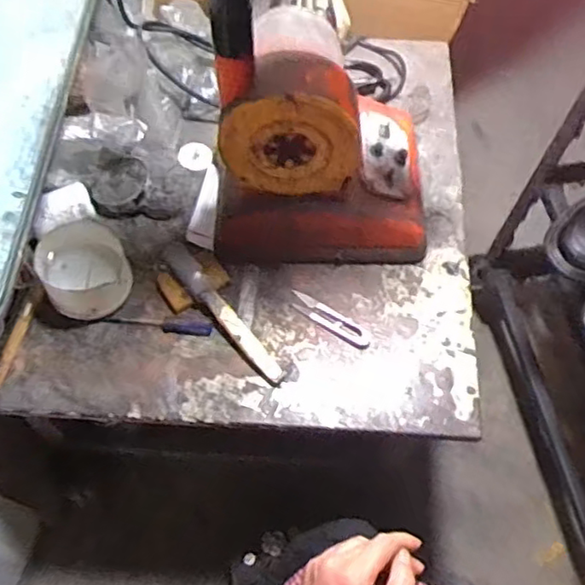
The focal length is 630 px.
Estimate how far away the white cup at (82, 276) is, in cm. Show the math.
Opposite edges: (60, 225), (106, 317)
Real span ≈ 11.2 cm
Span in pixels = √((106 - 60)² + (317 - 225)²) = 103 px
Distance from the camera = focal length × real span / span in pixels = 630 × 11.2 / 103 = 68.5 cm
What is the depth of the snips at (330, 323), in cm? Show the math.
Opposite edges: (292, 297), (370, 344)
Real span ≈ 10.0 cm
Span in pixels = √((370 - 292)² + (344 - 297)²) = 91 px
Distance from the camera = focal length × real span / span in pixels = 630 × 10.0 / 91 = 69.2 cm
